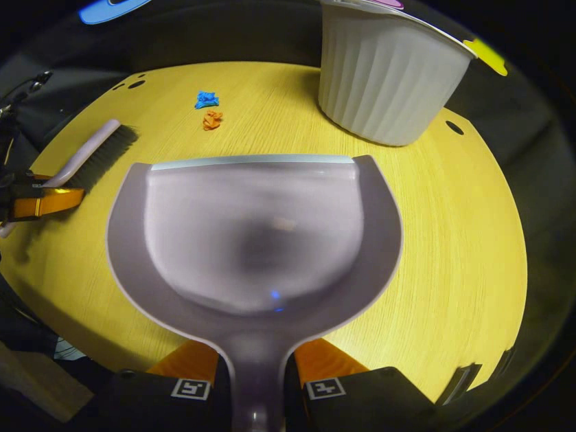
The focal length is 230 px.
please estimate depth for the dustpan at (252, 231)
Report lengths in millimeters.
Close to 169mm.
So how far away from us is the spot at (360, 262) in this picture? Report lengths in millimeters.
Around 155mm.
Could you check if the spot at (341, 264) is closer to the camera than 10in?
yes
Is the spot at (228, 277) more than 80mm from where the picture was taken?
yes
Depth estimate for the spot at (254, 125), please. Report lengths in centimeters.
Depth: 29.6cm.
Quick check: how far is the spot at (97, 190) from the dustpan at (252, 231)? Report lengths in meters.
That's roughly 0.252m.
